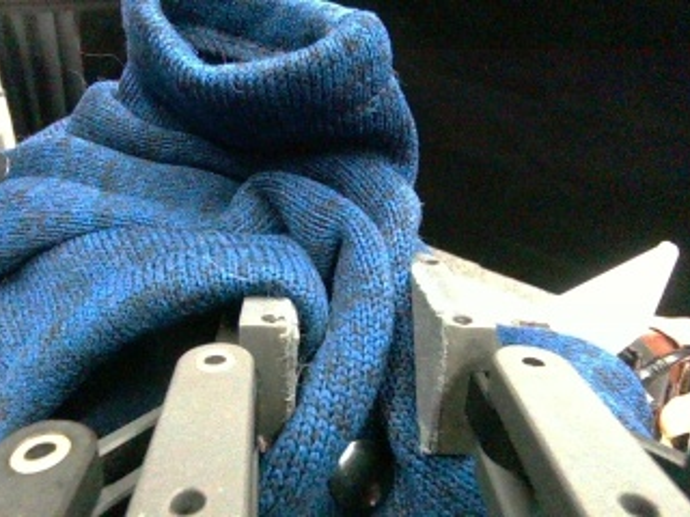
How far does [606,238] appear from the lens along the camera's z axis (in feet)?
1.991

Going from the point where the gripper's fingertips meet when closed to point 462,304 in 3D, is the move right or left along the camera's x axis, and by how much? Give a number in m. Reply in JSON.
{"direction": "right", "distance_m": 0.020}

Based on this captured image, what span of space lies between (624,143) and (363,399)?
0.593 meters

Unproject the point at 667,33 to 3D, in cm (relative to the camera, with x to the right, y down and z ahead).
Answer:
(32.8, -23.1, 50.6)

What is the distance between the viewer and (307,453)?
0.076m

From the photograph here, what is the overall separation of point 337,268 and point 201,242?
0.090 ft

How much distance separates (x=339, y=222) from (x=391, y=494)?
5.2 centimetres

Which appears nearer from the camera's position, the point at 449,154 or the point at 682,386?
the point at 682,386

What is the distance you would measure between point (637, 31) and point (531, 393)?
1.934ft

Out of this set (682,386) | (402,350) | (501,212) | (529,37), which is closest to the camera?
(402,350)

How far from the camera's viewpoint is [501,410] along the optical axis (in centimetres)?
7.1

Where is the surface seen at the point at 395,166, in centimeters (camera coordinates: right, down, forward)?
(1.2, -2.3, 11.7)

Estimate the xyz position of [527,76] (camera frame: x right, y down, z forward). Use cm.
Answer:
(21.9, -22.1, 58.4)

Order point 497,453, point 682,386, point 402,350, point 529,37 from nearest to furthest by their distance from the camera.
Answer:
point 497,453, point 402,350, point 682,386, point 529,37

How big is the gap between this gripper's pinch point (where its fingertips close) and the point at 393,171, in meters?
0.030

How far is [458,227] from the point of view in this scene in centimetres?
70.3

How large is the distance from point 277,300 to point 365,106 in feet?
0.150

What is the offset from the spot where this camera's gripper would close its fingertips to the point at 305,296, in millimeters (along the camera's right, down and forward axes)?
(-8, 1, -25)

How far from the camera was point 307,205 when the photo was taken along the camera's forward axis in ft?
0.315

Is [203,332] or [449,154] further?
[449,154]

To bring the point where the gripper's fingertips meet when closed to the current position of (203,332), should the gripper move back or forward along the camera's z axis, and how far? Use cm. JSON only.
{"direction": "back", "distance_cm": 2.3}

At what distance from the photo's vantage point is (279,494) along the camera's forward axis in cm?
7.4

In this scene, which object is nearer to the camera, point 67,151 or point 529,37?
point 67,151

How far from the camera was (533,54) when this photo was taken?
57.2 cm

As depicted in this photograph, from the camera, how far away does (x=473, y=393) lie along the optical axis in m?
0.079

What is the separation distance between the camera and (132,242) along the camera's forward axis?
0.088 meters

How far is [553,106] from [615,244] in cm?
18.6
